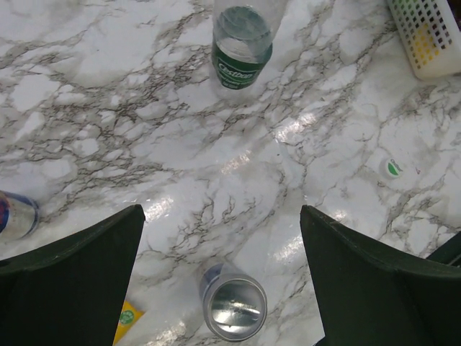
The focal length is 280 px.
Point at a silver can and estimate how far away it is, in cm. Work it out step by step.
Position in the image: (234, 299)
Edges: (202, 304), (264, 292)
Size in the image = sqrt((264 - 202)^2 + (304 - 292)^2) = 63 px
Actual size ≈ 5.0 cm
Depth = focal length * actual size / size in the image = 280 * 5.0 / 63 = 22.2 cm
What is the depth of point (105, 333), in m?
0.108
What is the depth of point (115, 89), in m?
0.367
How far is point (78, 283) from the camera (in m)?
0.090
